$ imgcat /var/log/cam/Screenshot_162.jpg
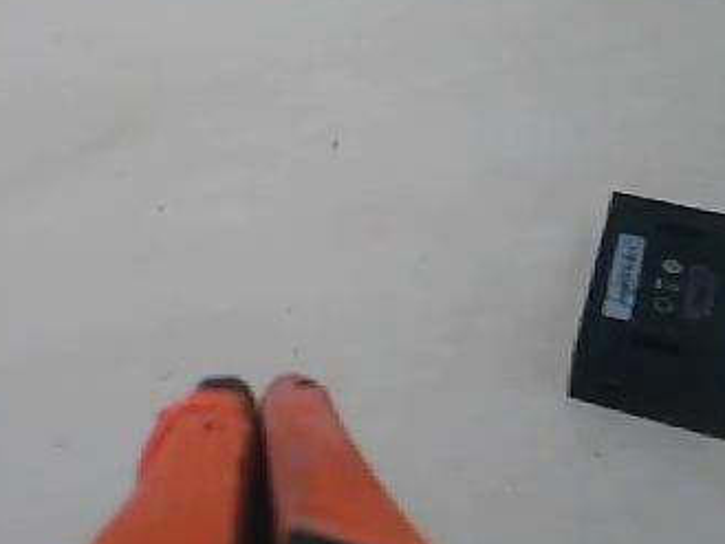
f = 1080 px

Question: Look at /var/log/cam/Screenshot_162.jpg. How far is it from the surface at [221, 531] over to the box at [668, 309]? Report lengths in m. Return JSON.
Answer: {"result_m": 0.337}

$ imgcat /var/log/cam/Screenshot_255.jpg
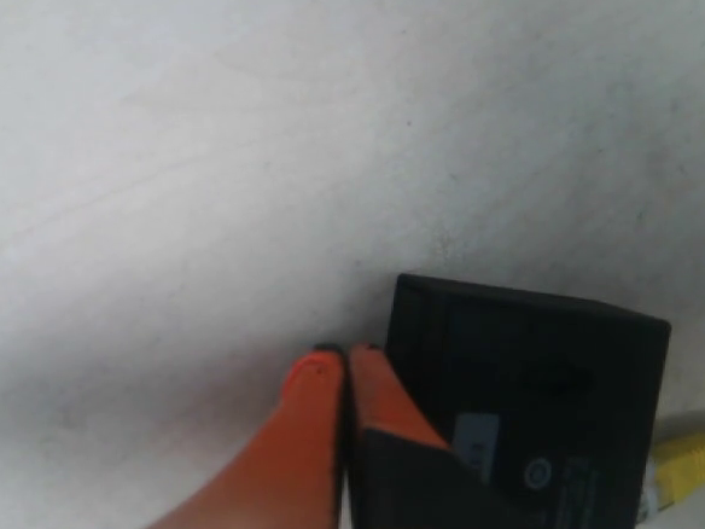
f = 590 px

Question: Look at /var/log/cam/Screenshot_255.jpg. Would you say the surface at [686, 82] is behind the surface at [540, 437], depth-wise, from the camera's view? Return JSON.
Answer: {"result": true}

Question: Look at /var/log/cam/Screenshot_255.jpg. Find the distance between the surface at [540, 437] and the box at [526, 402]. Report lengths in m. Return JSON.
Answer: {"result_m": 0.008}

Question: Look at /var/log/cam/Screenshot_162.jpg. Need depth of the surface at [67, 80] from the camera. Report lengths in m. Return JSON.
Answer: {"result_m": 0.532}

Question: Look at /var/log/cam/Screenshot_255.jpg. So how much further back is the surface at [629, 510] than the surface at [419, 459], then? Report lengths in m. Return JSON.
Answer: {"result_m": 0.046}

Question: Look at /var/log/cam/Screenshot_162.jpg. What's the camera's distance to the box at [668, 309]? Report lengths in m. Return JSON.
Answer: {"result_m": 0.401}

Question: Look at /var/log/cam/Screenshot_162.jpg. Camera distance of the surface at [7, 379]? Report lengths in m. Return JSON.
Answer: {"result_m": 0.416}

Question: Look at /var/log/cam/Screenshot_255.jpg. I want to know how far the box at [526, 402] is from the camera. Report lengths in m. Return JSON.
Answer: {"result_m": 0.115}

